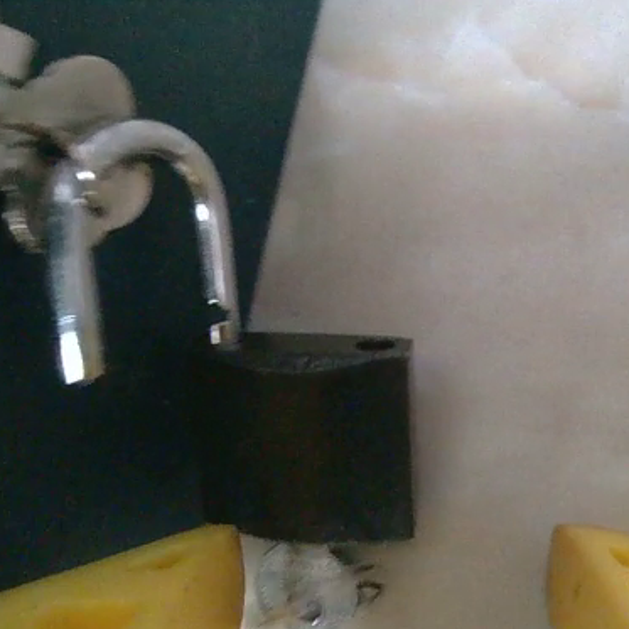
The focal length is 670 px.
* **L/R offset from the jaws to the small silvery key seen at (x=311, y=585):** left by 1.3 centimetres
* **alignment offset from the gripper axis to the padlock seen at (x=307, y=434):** left by 1.2 centimetres, up by 1.8 centimetres
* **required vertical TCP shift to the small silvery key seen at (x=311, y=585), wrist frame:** down by 0.9 centimetres
